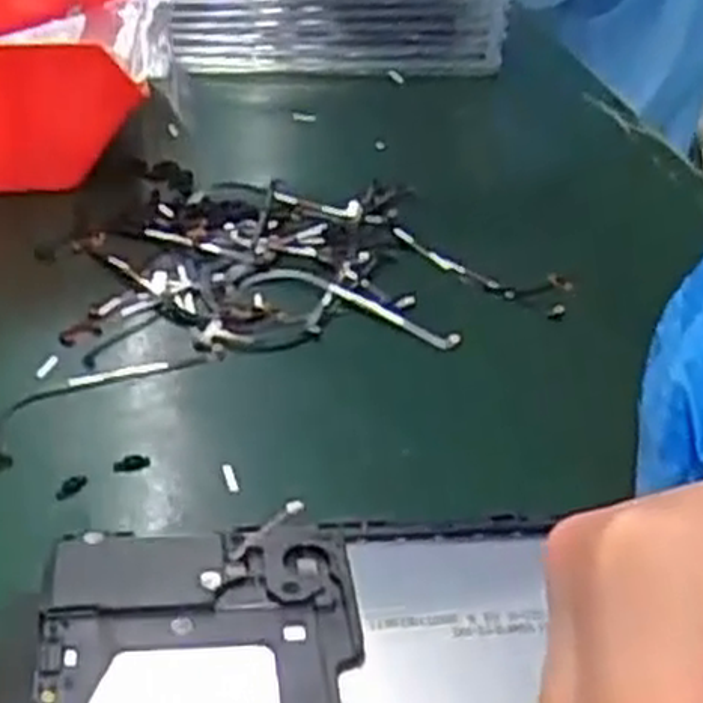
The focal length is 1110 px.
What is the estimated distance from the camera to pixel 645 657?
0.172 m

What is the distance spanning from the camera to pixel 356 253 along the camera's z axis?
41.2cm

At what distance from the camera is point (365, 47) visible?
1.771 ft

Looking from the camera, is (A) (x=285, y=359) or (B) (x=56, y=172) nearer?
(A) (x=285, y=359)

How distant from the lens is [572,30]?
0.831 meters

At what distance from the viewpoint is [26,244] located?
408mm

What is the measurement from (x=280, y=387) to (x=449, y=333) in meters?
0.061

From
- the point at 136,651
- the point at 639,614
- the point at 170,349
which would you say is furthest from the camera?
the point at 170,349

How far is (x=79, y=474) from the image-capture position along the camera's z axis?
31.2 cm

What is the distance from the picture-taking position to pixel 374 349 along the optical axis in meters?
0.371

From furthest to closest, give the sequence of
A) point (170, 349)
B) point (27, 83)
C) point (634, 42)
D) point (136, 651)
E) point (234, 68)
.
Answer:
point (634, 42), point (234, 68), point (27, 83), point (170, 349), point (136, 651)

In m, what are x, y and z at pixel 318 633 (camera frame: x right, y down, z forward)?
(-0.007, 0.060, 0.239)

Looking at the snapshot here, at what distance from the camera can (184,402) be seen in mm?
347

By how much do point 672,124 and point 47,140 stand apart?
0.595m

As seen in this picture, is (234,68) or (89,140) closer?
(89,140)

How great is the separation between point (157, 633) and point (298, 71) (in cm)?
36.0

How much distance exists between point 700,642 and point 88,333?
244 millimetres

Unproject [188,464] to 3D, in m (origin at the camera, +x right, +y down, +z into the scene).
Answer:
(-0.047, 0.032, 0.318)

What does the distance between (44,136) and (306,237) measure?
0.110m

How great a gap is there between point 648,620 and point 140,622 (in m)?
0.111

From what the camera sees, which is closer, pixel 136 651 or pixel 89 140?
pixel 136 651

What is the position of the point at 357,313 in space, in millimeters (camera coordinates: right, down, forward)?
(2, -13, 383)

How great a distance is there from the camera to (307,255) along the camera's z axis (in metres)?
0.412
